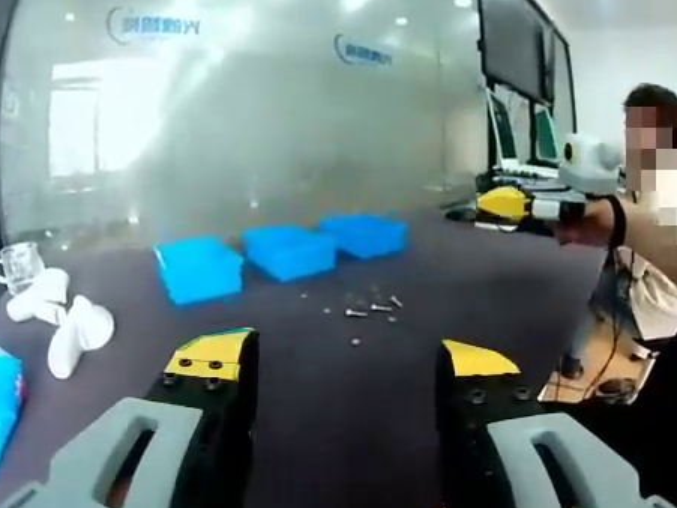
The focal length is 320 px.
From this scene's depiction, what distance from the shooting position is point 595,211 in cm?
29.3

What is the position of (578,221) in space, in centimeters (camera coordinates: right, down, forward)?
(29.4, -2.8, 30.9)

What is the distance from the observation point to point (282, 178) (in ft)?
2.639

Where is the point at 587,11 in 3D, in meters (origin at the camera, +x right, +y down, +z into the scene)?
(2.554, -2.341, 1.742)

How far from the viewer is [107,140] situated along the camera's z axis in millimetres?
525

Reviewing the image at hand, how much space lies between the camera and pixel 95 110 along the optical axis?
19.17 inches

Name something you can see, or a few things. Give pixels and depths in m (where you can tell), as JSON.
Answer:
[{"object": "dark table", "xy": [359, 411], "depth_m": 0.248}, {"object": "glass mug", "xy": [14, 263]}, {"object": "frosted glass wall", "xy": [239, 80]}]

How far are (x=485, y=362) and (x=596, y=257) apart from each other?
0.641 meters

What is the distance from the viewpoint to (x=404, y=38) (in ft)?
3.042

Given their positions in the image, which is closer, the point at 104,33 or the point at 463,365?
the point at 463,365

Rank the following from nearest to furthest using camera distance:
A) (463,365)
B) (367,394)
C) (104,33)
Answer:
1. (463,365)
2. (367,394)
3. (104,33)

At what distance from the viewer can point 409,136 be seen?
1.043m

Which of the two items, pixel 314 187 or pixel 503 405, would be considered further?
pixel 314 187

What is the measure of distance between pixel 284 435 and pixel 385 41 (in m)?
1.090

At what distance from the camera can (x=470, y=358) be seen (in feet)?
0.316

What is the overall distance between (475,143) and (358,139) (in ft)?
2.369

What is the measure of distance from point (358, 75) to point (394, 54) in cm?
19.6

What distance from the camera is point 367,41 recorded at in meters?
0.841
